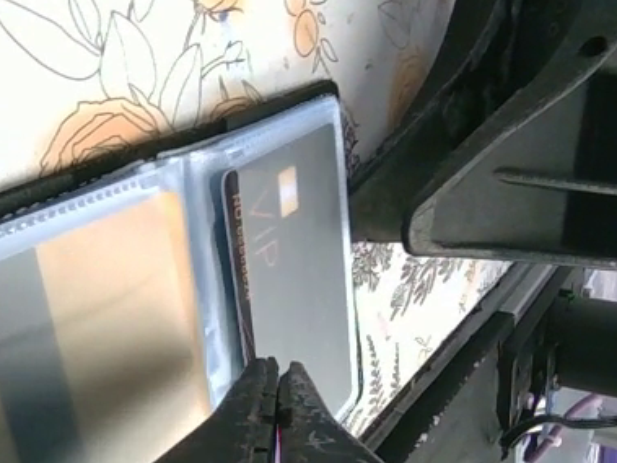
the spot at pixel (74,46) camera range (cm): 12.7
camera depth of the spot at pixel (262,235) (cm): 16.5
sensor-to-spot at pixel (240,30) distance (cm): 16.7
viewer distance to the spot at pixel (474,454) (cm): 37.1
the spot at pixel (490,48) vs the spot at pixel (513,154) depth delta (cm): 4.1
